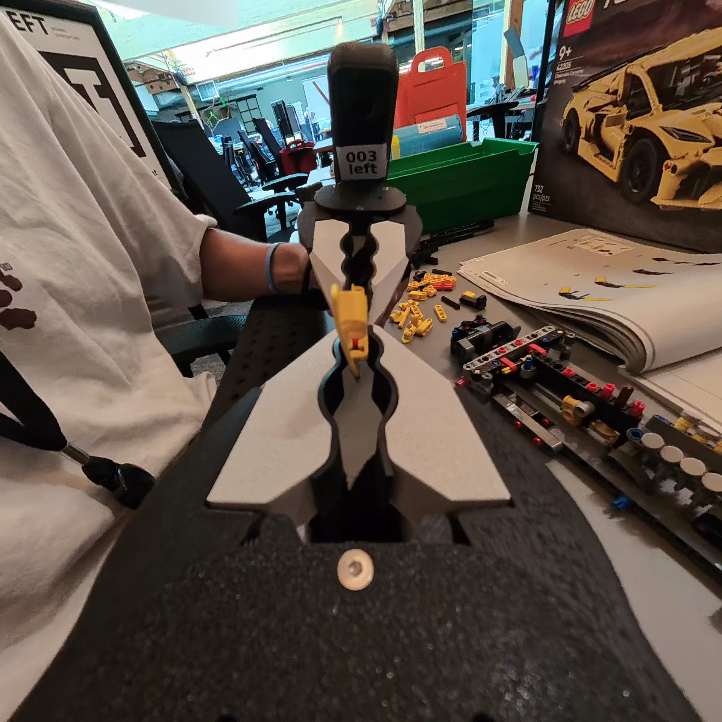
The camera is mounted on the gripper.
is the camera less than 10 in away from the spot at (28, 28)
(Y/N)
N
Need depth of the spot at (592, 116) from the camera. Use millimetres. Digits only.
391
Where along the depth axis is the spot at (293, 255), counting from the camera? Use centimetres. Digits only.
37.4
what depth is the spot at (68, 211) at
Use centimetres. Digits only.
25.2
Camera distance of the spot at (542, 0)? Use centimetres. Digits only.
402.4
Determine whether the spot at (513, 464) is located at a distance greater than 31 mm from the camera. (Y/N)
Y
